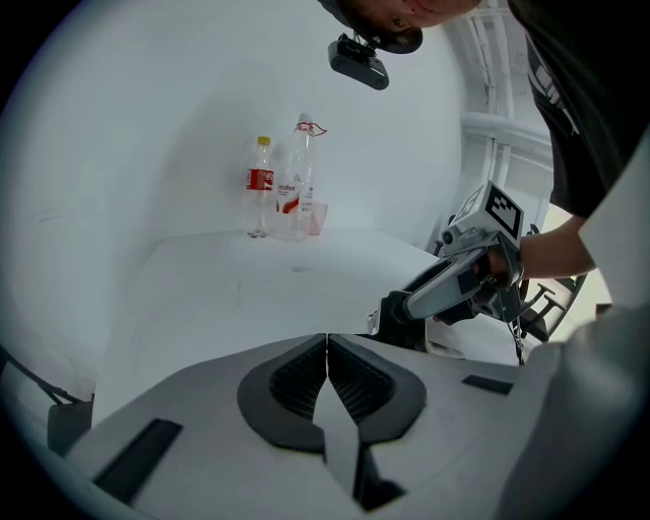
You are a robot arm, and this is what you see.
Query: Is pixel (344, 150) farther from the camera than pixel (236, 129), or is it the other way around? Use a full sentence.
Result: Between pixel (344, 150) and pixel (236, 129), the one lying at greater depth is pixel (344, 150).
Query: Point to a pink cup. Write skip for anything that's not in the picture.
Result: (316, 215)
Query: Find the distance between pixel (405, 151) and the camera. Use a full sentence.
Result: From the lens, pixel (405, 151) is about 599mm away.
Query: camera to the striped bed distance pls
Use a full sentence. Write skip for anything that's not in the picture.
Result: skip
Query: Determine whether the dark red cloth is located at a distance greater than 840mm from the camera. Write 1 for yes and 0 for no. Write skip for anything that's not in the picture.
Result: skip
